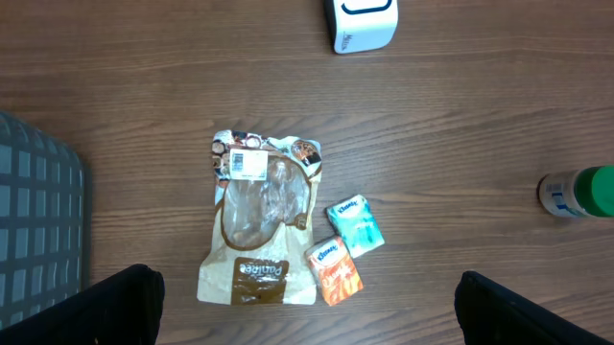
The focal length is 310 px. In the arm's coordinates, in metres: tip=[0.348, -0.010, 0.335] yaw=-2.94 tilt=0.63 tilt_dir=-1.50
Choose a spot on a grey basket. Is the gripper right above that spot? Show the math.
Grey basket: pixel (43, 171)
Spot straight below the gripper: (285, 238)
Error right in the image ≈ -0.246 m
Error up in the image ≈ 0.069 m
Image right, in the arm's axes = (cos(yaw), sin(yaw)) = (cos(-2.94), sin(-2.94)) = (-0.980, -0.200)
Image up, in the arm's axes = (-sin(yaw), cos(yaw)) = (0.200, -0.980)
Move = error right × image right + error up × image up = -0.246 × (-0.980, -0.200) + 0.069 × (0.200, -0.980) = (0.255, -0.018) m
New position = tip + move = (0.348, -0.010) + (0.255, -0.018) = (0.603, -0.028) m
Length of the move = √(0.255² + (-0.018)²) = 0.256 m
Lined up (within 0.02 m)? 0.256 ≥ 0.02, so no
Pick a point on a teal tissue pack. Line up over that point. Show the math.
Teal tissue pack: pixel (350, 216)
Spot straight below the gripper: (285, 238)
Error right in the image ≈ 0.085 m
Error up in the image ≈ 0.031 m
Image right, in the arm's axes = (cos(yaw), sin(yaw)) = (cos(-2.94), sin(-2.94)) = (-0.980, -0.200)
Image up, in the arm's axes = (-sin(yaw), cos(yaw)) = (0.200, -0.980)
Move = error right × image right + error up × image up = 0.085 × (-0.980, -0.200) + 0.031 × (0.200, -0.980) = (-0.077, -0.047) m
New position = tip + move = (0.348, -0.010) + (-0.077, -0.047) = (0.271, -0.057) m
Length of the move = √((-0.077)² + (-0.047)²) = 0.090 m
Lined up already (within 0.02 m)? 0.090 ≥ 0.02, so no
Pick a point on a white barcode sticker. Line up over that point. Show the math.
White barcode sticker: pixel (247, 159)
Spot straight below the gripper: (285, 238)
Error right in the image ≈ -0.052 m
Error up in the image ≈ 0.102 m
Image right, in the arm's axes = (cos(yaw), sin(yaw)) = (cos(-2.94), sin(-2.94)) = (-0.980, -0.200)
Image up, in the arm's axes = (-sin(yaw), cos(yaw)) = (0.200, -0.980)
Move = error right × image right + error up × image up = -0.052 × (-0.980, -0.200) + 0.102 × (0.200, -0.980) = (0.071, -0.090) m
New position = tip + move = (0.348, -0.010) + (0.071, -0.090) = (0.419, -0.100) m
Length of the move = √(0.071² + (-0.090)²) = 0.115 m
Lined up already (within 0.02 m)? 0.115 ≥ 0.02, so no
